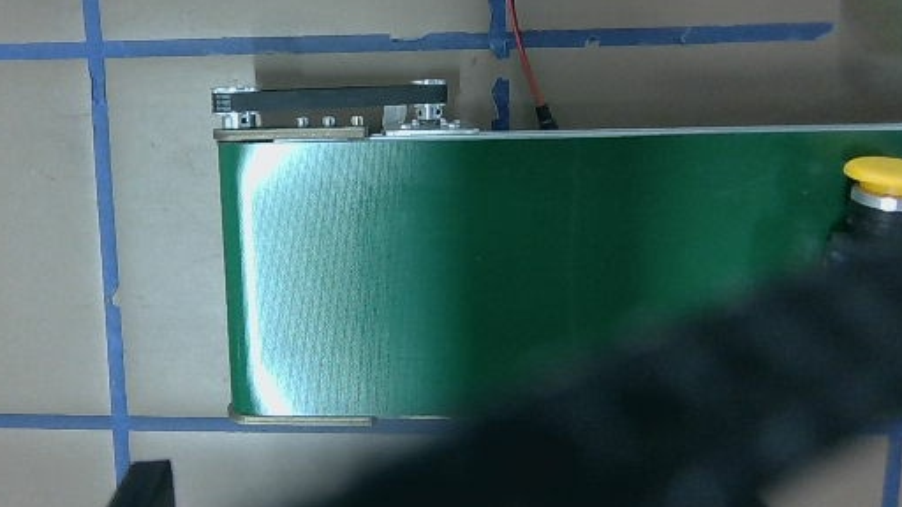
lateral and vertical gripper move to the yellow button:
right 23.8cm, then up 3.3cm
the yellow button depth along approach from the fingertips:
23.5cm
